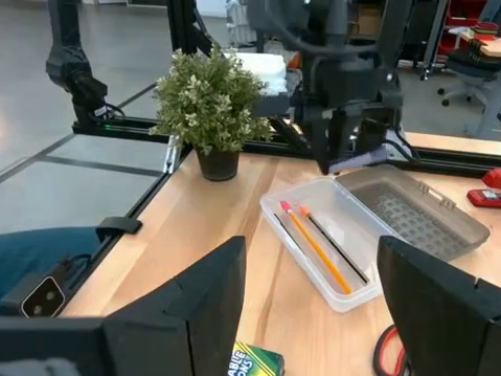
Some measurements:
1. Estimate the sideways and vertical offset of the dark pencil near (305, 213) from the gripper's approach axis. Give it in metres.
Aligning the claw with the dark pencil near (305, 213) in the end effector's frame takes 0.031 m right and 0.164 m down.
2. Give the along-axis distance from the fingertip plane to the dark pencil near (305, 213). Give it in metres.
The dark pencil near (305, 213): 0.388 m.
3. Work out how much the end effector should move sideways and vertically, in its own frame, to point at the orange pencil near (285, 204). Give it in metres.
The gripper should go 0.001 m left and 0.154 m down.
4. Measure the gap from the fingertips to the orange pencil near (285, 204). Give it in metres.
About 0.428 m from the orange pencil near (285, 204).
